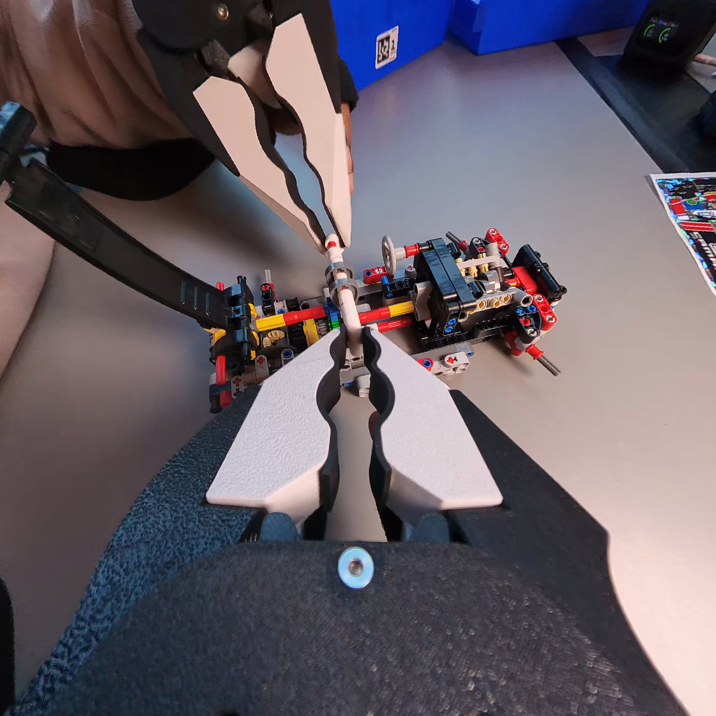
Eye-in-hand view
**Question:** Tell me how far into the scene point (285, 593) sits, measured from the camera. A rough figure will do.
**Answer:** Around 2 in.

**Question:** Tell me how far into the scene the lit screen at pixel (658, 35) sits, measured from the camera. A rough figure will do.
**Answer:** Around 14 in.

**Question:** Tell me how far into the scene point (627, 173) sits, measured from the camera. A rough figure will do.
**Answer:** Around 11 in.

**Question:** Tell me how far into the scene point (225, 298) sits, measured from the camera. A rough figure will do.
**Answer:** Around 6 in.

